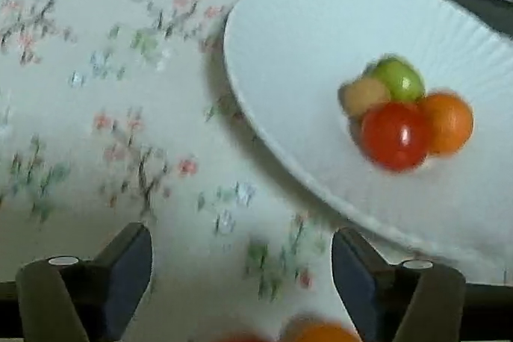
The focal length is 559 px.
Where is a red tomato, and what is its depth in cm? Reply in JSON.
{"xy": [397, 135], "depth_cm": 27.5}
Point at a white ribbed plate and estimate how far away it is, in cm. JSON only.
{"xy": [318, 18], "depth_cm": 33.3}
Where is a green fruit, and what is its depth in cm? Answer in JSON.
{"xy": [399, 78], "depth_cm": 31.1}
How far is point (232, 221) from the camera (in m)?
0.25
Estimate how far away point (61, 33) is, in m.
0.30
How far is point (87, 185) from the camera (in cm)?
24.0
